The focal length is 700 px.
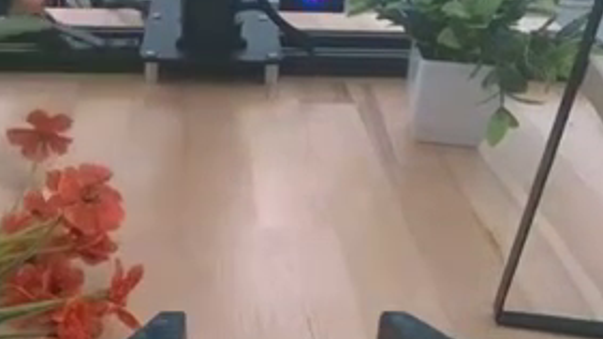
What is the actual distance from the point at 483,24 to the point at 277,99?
0.612 feet

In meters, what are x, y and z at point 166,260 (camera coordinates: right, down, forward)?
(-0.079, 0.053, 0.395)

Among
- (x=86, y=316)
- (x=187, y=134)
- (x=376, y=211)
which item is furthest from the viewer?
(x=187, y=134)

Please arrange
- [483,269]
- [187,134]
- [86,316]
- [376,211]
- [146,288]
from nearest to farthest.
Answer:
[86,316]
[146,288]
[483,269]
[376,211]
[187,134]

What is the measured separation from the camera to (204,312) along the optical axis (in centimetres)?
36.0

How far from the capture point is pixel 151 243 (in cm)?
40.8

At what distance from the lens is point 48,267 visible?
0.338 meters

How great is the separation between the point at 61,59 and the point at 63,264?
317 millimetres

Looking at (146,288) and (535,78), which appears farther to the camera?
(535,78)

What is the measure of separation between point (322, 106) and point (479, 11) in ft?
0.529

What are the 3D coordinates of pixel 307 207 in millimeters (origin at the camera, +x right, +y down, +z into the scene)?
(3, 25, 459)

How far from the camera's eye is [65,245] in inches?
13.45

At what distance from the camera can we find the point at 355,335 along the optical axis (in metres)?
0.357

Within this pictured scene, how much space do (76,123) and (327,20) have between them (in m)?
0.318

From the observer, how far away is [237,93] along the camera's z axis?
0.598 meters

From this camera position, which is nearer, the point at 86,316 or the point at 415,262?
the point at 86,316

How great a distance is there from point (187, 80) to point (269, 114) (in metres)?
0.094

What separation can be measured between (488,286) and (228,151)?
0.689 feet

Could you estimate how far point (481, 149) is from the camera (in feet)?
1.787

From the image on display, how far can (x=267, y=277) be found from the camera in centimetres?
39.0

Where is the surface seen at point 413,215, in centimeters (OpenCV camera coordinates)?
(7.1, 3.1, 45.9)

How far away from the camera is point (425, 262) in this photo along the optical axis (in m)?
0.416
